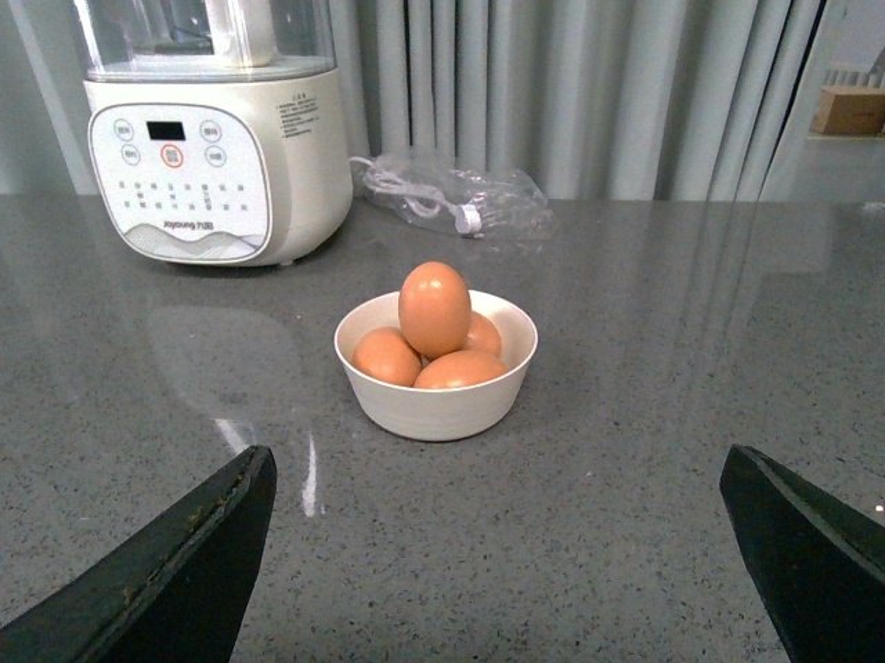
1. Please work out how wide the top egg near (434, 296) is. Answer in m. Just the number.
0.040
